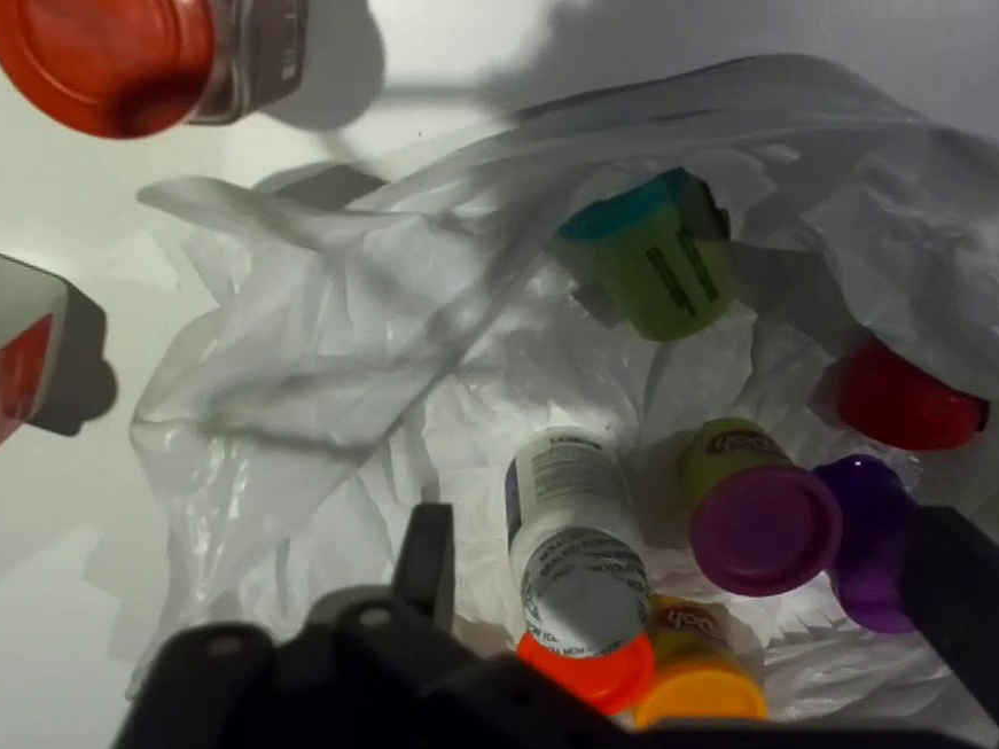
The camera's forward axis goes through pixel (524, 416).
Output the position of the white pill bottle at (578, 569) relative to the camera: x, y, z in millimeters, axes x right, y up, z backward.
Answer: (17, -46, -256)
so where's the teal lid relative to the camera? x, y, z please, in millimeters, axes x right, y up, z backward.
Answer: (26, 59, -243)
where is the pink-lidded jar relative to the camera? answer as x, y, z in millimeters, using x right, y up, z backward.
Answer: (-77, 69, -165)
